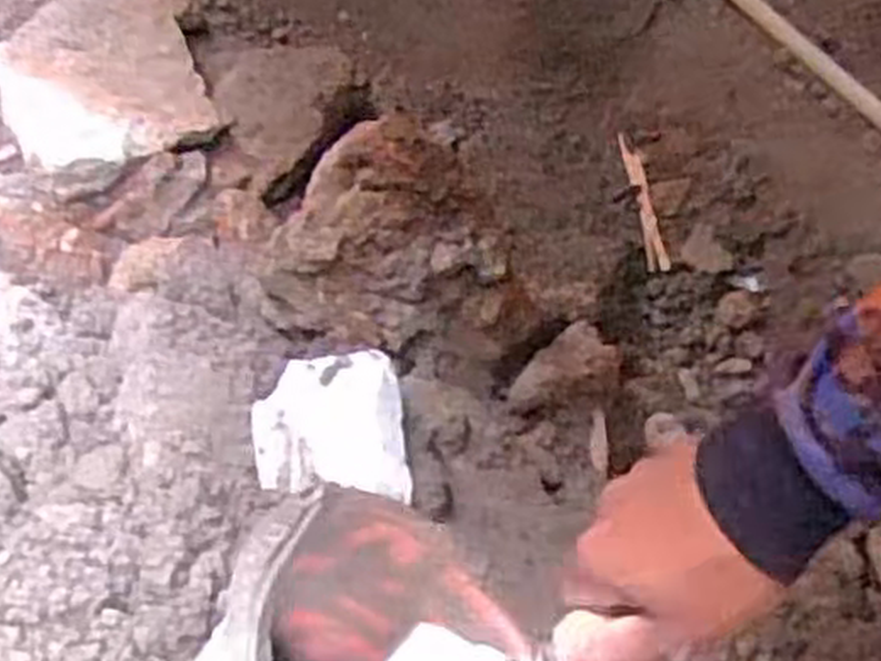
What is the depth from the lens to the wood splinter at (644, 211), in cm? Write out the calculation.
Opposite edges: (626, 136), (661, 274)
True size across the view ≈ 14.4 cm
Size in pixels = sqrt((661 - 626)^2 + (274 - 136)^2) = 142 px
Focal length ≈ 1070 px
Depth = focal length * true size / size in pixels = 1070 * 14.4 / 142 = 108.5 cm
